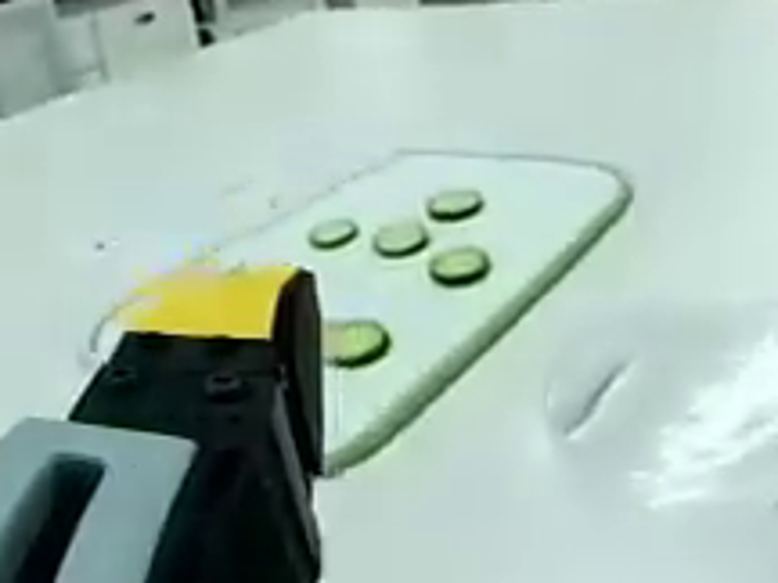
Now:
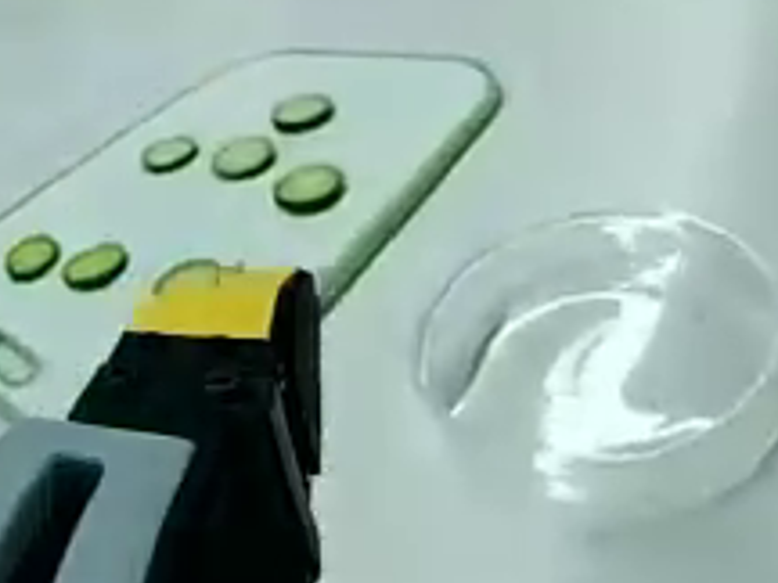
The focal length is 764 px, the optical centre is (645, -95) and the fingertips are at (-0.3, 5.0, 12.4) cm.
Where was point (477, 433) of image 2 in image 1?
[589, 470]
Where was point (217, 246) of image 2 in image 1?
[373, 310]
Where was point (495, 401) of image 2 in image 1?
[607, 446]
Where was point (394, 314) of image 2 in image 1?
[525, 372]
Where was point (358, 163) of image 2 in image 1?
[503, 247]
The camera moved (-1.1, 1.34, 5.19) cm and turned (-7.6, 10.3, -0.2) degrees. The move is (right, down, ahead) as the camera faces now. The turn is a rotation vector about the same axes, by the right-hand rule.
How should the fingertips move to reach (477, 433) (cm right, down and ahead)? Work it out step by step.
Match in image 1: (589, 470)
Lens distortion: too large to triangulate
Estimated depth ≈ 16.3 cm
Right of the camera ≈ -4.5 cm
Down from the camera ≈ 14.0 cm
Offset = (right, down, depth) − fingertips = (-4.5, 14.0, 16.3) − (-0.3, 5.0, 12.4) = (-4.2, 9.0, 3.9) cm
If I closed now, would that point be between the fingertips? no
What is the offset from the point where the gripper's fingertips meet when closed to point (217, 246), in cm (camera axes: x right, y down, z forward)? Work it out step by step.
Match in image 1: (373, 310)
Lens distortion: too large to triangulate
Estimated depth ≈ 23.8 cm
Right of the camera ≈ -16.4 cm
Down from the camera ≈ 13.1 cm
Offset = (right, down, depth) − fingertips = (-16.4, 13.1, 23.8) − (-0.3, 5.0, 12.4) = (-16.1, 8.1, 11.4) cm
If I closed now, would that point be between the fingertips? no
